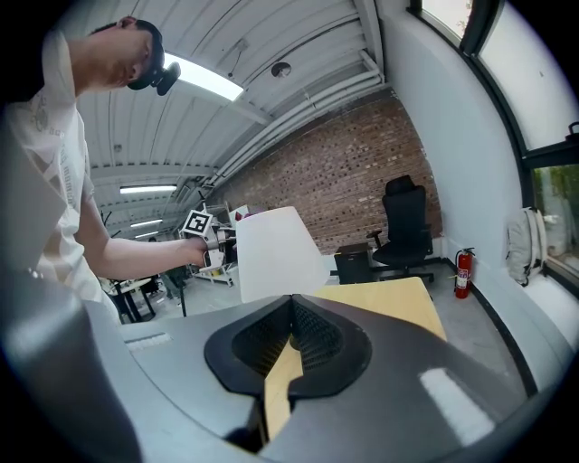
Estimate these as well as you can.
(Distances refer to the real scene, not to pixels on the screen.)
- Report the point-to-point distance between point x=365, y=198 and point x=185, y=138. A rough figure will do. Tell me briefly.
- ~3.0 metres
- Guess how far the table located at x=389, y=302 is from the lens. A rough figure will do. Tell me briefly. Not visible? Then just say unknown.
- Depth: 0.4 metres.
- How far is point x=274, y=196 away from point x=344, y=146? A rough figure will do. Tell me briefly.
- Roughly 1.4 metres.
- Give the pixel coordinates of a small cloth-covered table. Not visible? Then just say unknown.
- unknown
